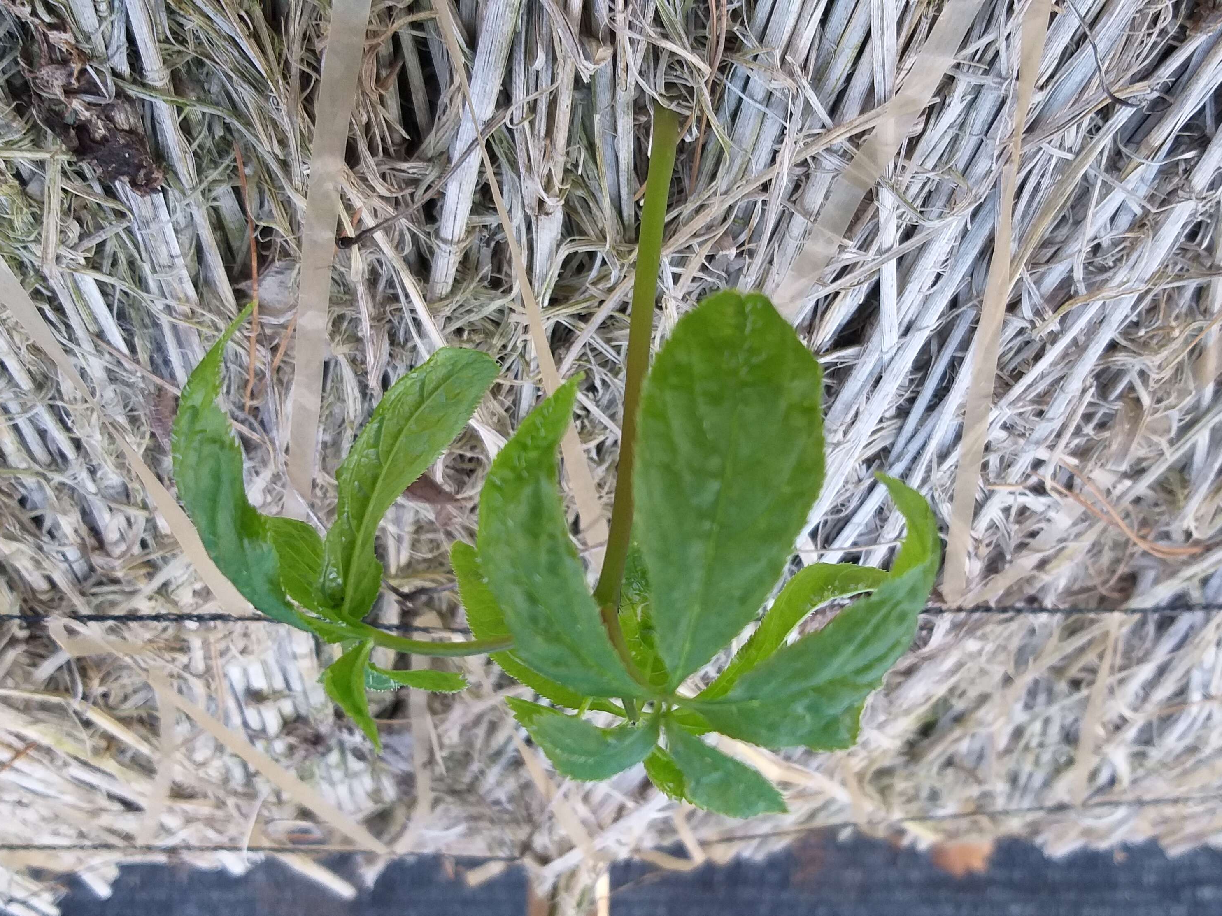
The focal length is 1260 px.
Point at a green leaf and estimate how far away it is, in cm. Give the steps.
Location: (724, 471)
Edges: (686, 676), (750, 296)
Span in the image = √((750 − 686)² + (676 − 296)²) = 385 px
Physical span ≈ 9.7 cm
Depth = focal length × physical span ÷ span in the image = 1260 × 9.7 ÷ 385 = 31.7 cm
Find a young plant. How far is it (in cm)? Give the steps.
Location: (654, 566)
Edges: (175, 480), (927, 594)
Span in the image = √((927 − 175)² + (594 − 480)²) = 761 px
Physical span ≈ 20.6 cm
Depth = focal length × physical span ÷ span in the image = 1260 × 20.6 ÷ 761 = 34.1 cm
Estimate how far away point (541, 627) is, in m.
0.337
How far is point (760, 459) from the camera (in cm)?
31.7
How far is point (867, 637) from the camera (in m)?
0.340
